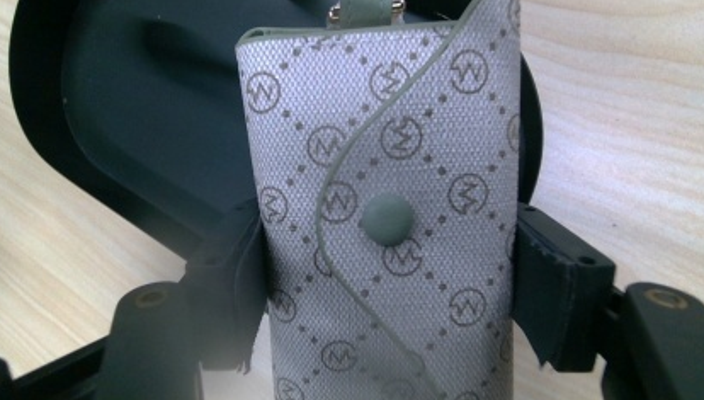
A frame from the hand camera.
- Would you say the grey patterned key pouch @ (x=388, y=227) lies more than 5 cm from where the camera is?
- yes
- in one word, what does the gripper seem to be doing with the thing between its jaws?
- holding
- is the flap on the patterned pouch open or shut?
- the flap is shut.
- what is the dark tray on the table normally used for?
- it's normally used for holding or carrying things.
